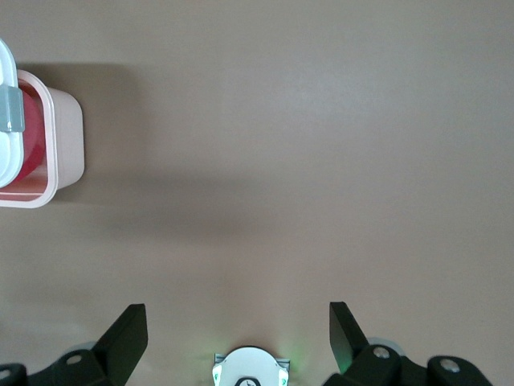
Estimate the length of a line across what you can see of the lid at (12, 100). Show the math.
Physical size ≈ 18.6 cm
Edge pixels: (12, 55), (12, 180)
Size in pixels = 180 - 55 = 125 px
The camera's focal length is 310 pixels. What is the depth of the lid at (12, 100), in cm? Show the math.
Distance from the camera = focal length * physical size / size in pixels = 310 * 18.6 / 125 = 46.1 cm
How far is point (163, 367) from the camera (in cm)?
79.5
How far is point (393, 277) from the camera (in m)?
0.71
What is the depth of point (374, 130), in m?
0.64
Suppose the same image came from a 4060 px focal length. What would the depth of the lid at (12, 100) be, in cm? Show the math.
Distance from the camera = focal length * physical size / size in pixels = 4060 * 18.6 / 125 = 604.1 cm
